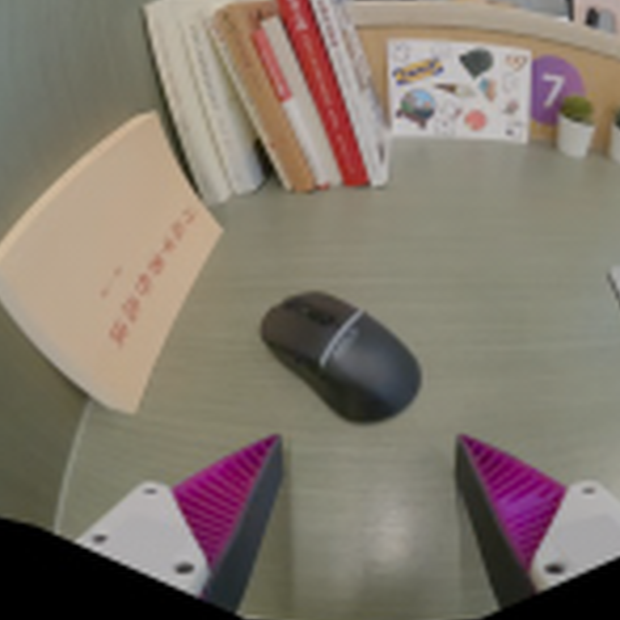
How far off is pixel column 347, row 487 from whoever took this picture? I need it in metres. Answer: Approx. 0.185 metres
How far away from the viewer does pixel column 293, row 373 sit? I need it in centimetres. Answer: Approx. 24.3 centimetres
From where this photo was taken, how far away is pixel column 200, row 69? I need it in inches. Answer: Approx. 12.2 inches
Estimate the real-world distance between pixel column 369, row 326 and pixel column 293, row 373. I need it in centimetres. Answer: Approx. 6.4 centimetres
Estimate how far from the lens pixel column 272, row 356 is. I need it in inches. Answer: Approx. 10.1 inches
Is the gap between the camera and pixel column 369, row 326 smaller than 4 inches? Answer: No
